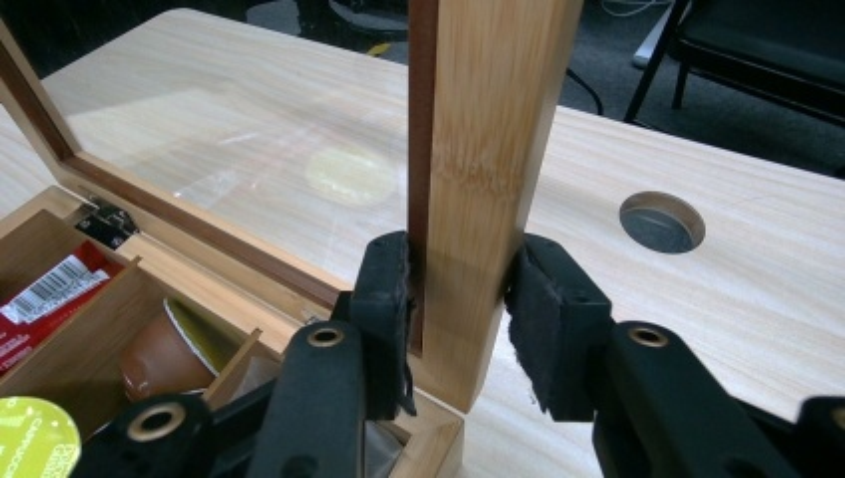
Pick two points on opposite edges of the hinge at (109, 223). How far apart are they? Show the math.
Real span ≈ 1.8 cm
Endpoints: (99, 242), (118, 207)
Span in the image = √((118 − 99)² + (242 − 207)²) = 40 px
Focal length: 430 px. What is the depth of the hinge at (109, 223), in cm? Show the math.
Distance from the camera = focal length × real span / span in the image = 430 × 1.8 / 40 = 19.4 cm
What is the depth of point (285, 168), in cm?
31.8
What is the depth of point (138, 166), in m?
0.330
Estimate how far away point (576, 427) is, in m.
0.200
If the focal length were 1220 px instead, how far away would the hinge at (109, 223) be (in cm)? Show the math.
Distance from the camera = focal length × real span / span in the image = 1220 × 1.8 / 40 = 54.9 cm
